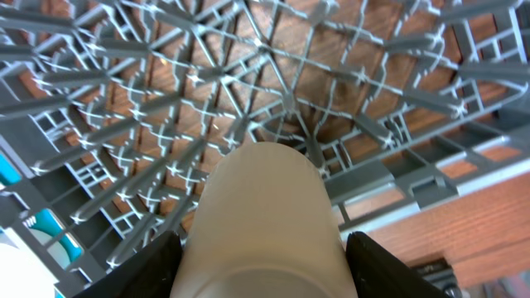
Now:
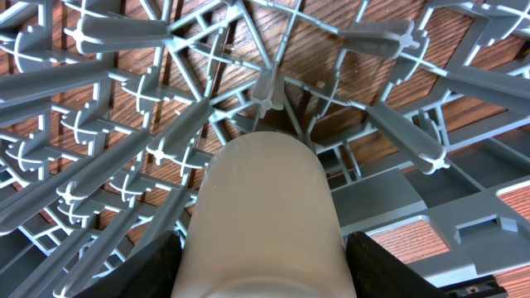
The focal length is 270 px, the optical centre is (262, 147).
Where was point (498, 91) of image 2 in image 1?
[430, 103]
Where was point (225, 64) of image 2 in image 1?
[258, 91]
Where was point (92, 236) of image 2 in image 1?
[157, 219]
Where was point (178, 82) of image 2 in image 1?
[226, 104]
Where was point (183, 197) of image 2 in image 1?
hidden
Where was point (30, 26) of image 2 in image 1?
[136, 72]
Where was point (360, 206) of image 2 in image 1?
[352, 182]
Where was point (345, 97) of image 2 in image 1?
[338, 110]
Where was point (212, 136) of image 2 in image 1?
[248, 140]
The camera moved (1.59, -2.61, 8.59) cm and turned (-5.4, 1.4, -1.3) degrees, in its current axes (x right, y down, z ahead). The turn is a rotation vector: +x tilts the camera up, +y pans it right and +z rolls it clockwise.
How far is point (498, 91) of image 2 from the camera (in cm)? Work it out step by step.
Match in image 1: (430, 103)
Lens distortion: small
Without the rotation = (430, 103) rotated by (5.4, -1.4, 1.3) degrees = (425, 81)
Parallax in x = 425 - 498 = -73 px
Pixels from centre = 425 - 262 = 163 px
Depth = (focal length * move right - pixels from centre * move ahead) / parallax = (270 * 1.59 - 163 * 8.59) / (-73) = (429.3 - 1400.17) / (-73) = -970.87 / (-73) = 13.3 cm
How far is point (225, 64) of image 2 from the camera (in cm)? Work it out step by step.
Match in image 1: (258, 91)
Lens distortion: small
Without the rotation = (258, 91) rotated by (5.4, -1.4, 1.3) degrees = (253, 64)
Parallax in x = 253 - 225 = 28 px
Pixels from centre = 253 - 262 = -9 px
Depth = (focal length * move right - pixels from centre * move ahead) / parallax = (270 * 1.59 - (-9) * 8.59) / 28 = (429.3 - (-77.31)) / 28 = 506.61 / 28 = 18.1 cm
